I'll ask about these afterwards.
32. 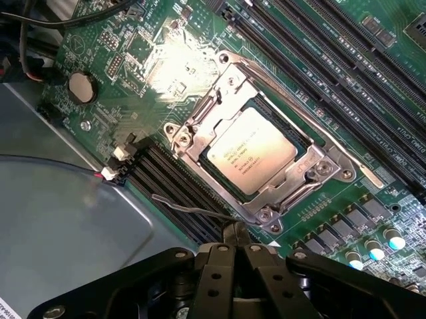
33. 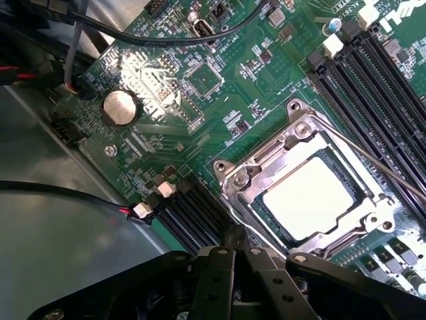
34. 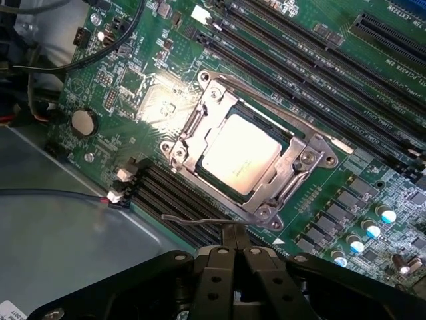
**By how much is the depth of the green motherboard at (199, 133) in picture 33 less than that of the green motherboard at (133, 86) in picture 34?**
0.026 m

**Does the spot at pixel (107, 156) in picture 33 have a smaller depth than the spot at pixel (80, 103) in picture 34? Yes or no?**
Yes

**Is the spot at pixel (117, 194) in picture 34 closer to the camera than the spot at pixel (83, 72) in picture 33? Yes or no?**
No

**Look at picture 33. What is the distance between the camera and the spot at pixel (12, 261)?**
~0.173 m

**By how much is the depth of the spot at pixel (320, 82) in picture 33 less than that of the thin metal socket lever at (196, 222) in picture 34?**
0.052 m

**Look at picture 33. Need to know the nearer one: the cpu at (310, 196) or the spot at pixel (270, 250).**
The spot at pixel (270, 250)

